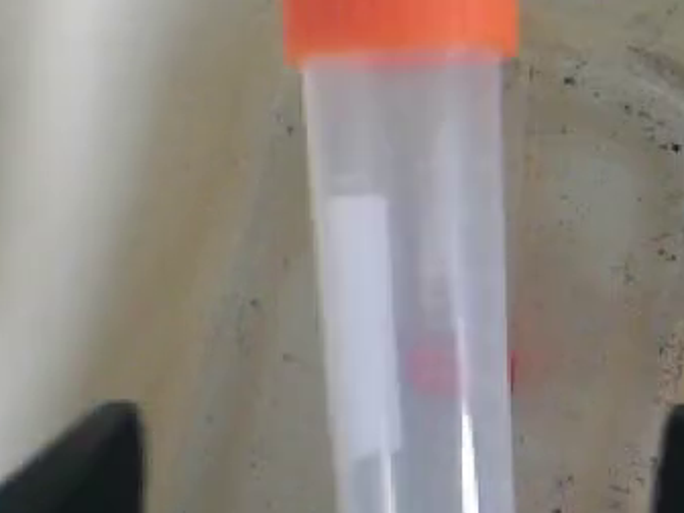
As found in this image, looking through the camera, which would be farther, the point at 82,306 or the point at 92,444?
the point at 82,306

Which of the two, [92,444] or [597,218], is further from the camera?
[597,218]

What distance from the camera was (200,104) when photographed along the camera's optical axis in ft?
0.941

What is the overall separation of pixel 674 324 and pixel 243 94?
14.7 centimetres

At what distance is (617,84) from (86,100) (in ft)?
0.510

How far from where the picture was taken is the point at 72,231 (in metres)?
0.244

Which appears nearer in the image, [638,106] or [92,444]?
[92,444]

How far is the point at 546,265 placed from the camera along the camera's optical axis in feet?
0.977

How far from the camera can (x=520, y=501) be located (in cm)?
29.9

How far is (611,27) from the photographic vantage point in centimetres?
28.5

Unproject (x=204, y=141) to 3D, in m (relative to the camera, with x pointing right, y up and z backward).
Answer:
(-0.040, 0.034, -0.298)

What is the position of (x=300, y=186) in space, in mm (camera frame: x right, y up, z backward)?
(-13, 22, -316)

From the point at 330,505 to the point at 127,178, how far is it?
122 millimetres

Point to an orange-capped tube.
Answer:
[410, 316]

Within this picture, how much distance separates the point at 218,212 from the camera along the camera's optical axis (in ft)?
1.042

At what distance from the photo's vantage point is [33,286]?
0.236m

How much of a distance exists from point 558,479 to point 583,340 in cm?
4.1

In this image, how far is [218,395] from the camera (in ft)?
1.058
